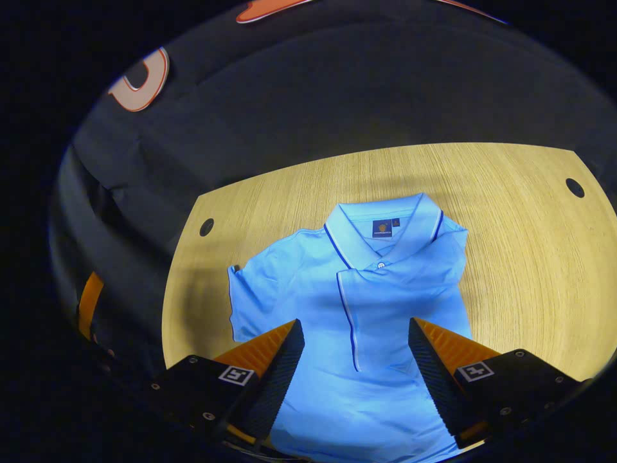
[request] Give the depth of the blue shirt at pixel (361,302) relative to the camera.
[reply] Approximately 240mm.
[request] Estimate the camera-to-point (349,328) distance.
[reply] Looks like 232mm.
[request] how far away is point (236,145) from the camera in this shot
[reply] About 410mm from the camera.
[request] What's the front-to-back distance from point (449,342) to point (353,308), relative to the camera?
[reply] Around 160mm deeper.
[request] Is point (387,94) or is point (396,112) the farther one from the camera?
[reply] Point (396,112) is deeper.
